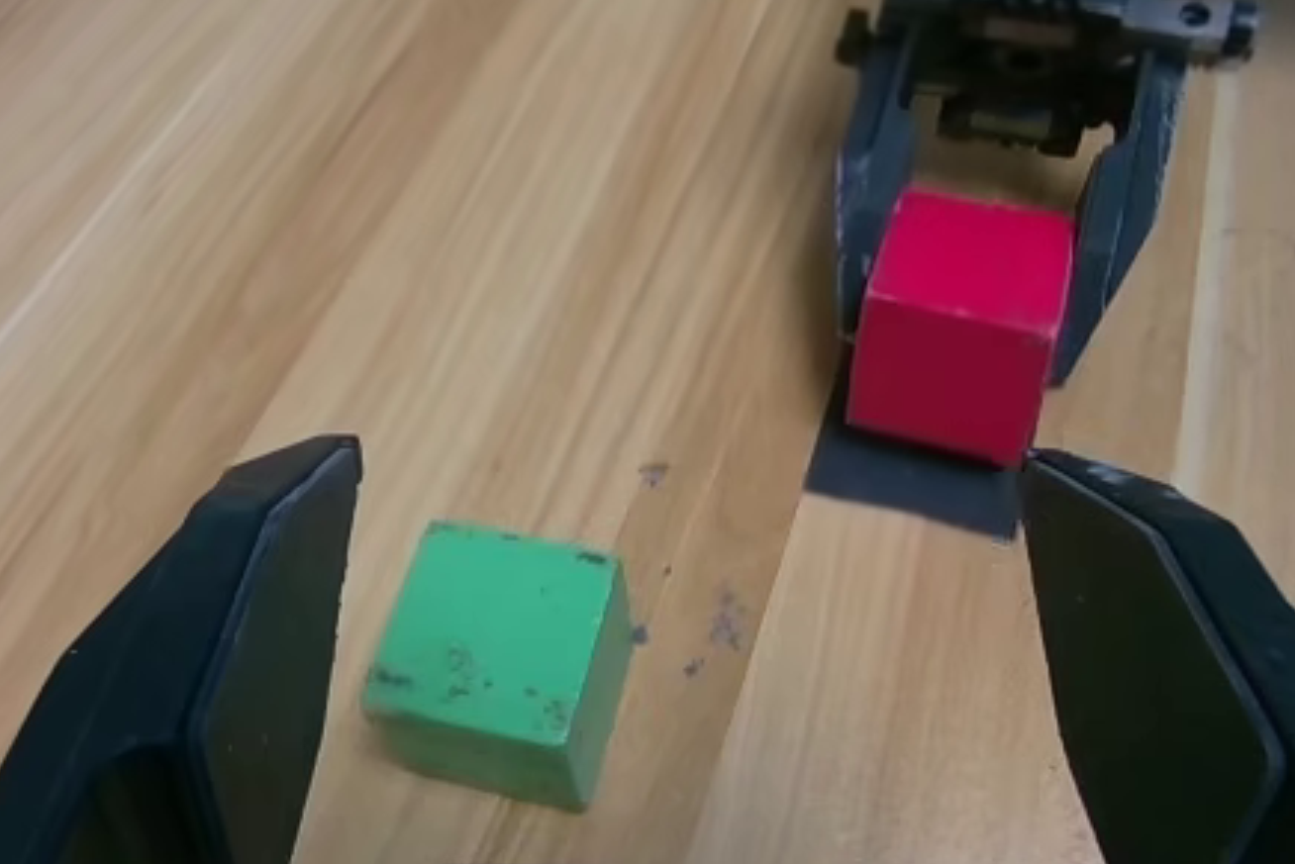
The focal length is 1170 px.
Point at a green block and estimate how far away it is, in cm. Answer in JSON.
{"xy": [497, 678], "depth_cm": 21.1}
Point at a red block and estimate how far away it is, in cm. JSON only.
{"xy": [963, 304], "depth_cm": 24.3}
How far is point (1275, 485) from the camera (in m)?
0.262
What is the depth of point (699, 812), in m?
0.231
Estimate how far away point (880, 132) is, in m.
0.275
